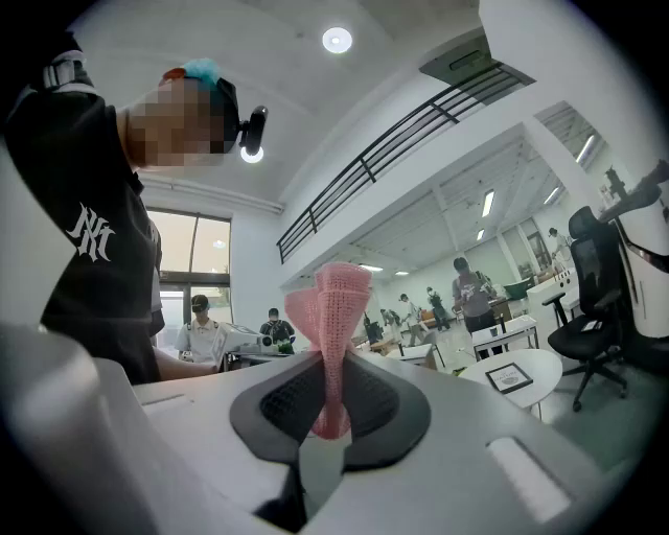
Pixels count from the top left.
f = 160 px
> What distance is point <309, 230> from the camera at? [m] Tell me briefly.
The camera is separated from point <309, 230> by 3.39 meters.
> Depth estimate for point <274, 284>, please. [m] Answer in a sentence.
Judging by eye, point <274, 284> is 3.87 meters from the camera.
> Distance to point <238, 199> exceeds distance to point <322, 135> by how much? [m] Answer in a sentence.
The difference in camera distance, point <238, 199> minus point <322, 135>, is 0.65 meters.
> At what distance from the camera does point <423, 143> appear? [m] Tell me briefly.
Point <423, 143> lies at roughly 1.72 meters from the camera.
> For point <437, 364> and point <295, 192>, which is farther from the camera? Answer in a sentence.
In terms of distance to the camera, between point <437, 364> and point <295, 192> the larger belongs to point <295, 192>.
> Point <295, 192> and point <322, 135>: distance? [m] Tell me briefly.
Going straight from point <295, 192> to point <322, 135> covers 1.66 meters.
